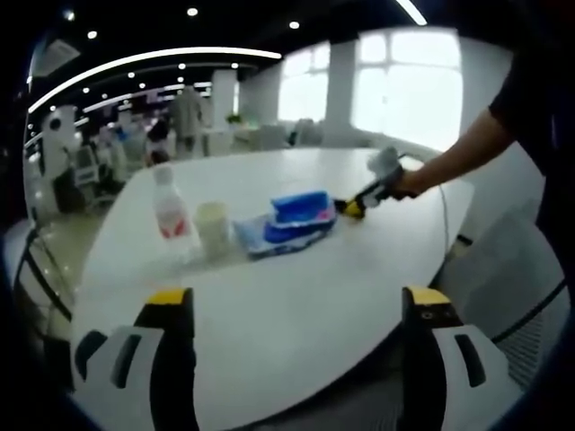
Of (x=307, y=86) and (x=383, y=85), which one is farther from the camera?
(x=307, y=86)

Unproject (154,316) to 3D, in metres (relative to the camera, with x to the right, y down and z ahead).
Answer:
(-0.070, 0.052, 0.064)

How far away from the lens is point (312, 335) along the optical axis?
0.206m

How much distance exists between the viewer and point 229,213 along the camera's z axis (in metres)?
0.469

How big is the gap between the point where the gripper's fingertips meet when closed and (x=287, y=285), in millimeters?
172

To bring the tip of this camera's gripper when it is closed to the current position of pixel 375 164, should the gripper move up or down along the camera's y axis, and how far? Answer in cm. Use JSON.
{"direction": "up", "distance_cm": 14.9}

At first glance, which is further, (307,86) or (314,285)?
(307,86)

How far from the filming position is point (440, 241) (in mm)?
405

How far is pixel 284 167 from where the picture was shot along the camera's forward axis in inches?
34.47

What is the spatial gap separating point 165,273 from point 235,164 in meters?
0.707

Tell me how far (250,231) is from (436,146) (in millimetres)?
2509

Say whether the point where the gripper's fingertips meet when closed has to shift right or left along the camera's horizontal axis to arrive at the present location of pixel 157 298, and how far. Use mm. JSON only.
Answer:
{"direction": "left", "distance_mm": 77}

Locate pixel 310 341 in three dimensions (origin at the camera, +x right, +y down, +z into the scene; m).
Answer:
(0.019, 0.162, 0.198)

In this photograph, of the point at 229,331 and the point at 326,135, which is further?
the point at 326,135

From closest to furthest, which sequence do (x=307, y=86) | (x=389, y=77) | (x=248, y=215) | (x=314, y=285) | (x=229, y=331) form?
(x=229, y=331) < (x=314, y=285) < (x=248, y=215) < (x=389, y=77) < (x=307, y=86)

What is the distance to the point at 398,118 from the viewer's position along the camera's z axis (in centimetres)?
215.5

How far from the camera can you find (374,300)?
0.257 meters

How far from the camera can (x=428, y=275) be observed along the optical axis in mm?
299

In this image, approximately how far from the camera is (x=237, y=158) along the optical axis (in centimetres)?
99.4

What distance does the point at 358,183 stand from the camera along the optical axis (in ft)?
2.489

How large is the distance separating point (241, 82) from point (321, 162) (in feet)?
21.620

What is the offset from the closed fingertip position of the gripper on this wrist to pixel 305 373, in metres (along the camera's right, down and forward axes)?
(0.014, 0.132, 0.033)

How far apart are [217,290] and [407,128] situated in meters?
2.755

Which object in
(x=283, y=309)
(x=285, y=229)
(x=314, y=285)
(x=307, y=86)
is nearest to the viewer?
(x=283, y=309)

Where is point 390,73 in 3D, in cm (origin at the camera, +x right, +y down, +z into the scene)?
(137.6, -199.6, 196.6)

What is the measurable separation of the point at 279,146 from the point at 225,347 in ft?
5.353

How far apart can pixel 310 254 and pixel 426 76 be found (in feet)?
9.035
